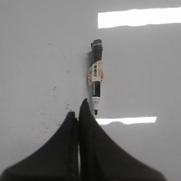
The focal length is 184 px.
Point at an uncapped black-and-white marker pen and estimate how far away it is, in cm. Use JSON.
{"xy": [96, 73], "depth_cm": 32.9}
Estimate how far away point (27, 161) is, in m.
0.06
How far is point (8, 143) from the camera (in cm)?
32.4
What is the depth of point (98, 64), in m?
0.33
